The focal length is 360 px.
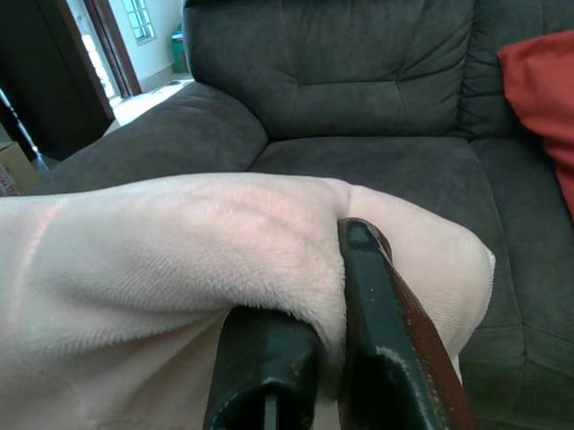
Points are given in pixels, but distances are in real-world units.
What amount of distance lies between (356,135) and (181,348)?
846 mm

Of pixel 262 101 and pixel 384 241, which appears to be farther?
pixel 262 101

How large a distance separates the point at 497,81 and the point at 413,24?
0.729 ft

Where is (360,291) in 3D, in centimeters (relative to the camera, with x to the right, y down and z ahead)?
(1.2, 1.4, 5.9)

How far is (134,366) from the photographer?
0.084 meters

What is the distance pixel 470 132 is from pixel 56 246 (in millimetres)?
919

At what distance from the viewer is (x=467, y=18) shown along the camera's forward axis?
2.548 feet

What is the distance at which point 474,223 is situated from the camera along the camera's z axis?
55.5 cm

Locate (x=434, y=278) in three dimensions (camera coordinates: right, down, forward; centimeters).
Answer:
(3.8, 1.8, 9.2)

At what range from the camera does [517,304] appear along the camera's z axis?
1.552 feet

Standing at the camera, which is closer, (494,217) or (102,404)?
(102,404)

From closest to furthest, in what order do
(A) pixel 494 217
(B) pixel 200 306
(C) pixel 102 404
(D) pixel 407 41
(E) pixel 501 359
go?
(B) pixel 200 306
(C) pixel 102 404
(E) pixel 501 359
(A) pixel 494 217
(D) pixel 407 41

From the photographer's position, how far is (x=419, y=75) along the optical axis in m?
0.820

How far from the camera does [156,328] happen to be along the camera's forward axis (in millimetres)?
73

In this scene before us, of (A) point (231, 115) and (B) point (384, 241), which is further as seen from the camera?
(A) point (231, 115)

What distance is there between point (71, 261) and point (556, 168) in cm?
72.5

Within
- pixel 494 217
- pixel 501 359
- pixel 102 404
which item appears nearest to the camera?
pixel 102 404

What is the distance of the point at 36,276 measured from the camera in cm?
8.1

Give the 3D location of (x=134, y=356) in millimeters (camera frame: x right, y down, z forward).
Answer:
(-34, 34, 81)

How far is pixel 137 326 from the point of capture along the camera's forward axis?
73 mm

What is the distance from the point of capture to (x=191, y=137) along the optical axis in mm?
718

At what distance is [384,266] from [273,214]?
2.2 cm

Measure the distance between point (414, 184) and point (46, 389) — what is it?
63.4cm
